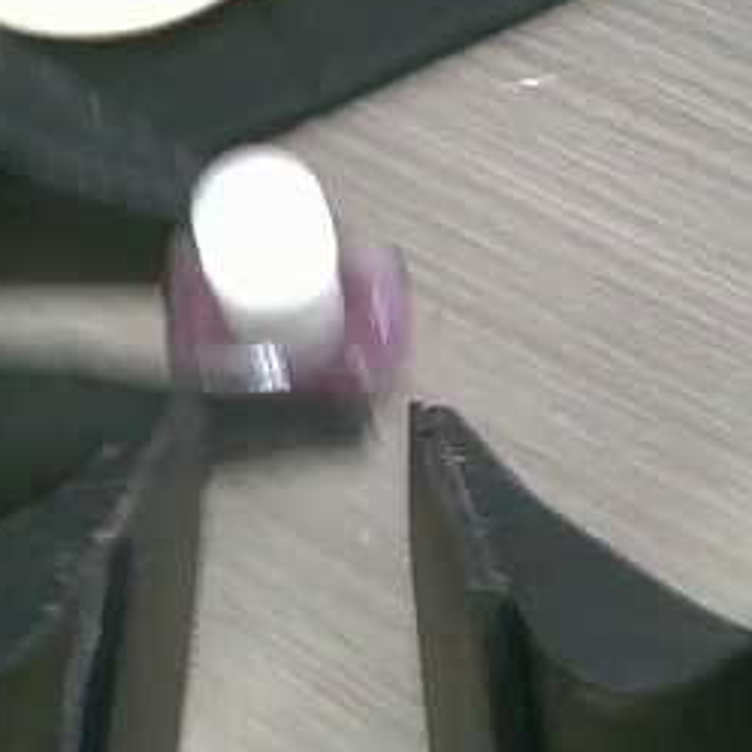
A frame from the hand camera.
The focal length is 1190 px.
What width must the gripper clear to close on the white cap? approx. 1.5 cm
How long is it, the white cap? approx. 2.5 cm
If I'm looking through this camera, how far away is the white cap? approx. 13.2 cm
Estimate the distance from the camera to the bottle. approx. 13.0 cm
Distance between the bottle seen at <282, 303> and the white cap seen at <264, 221> please approx. 0.9 cm
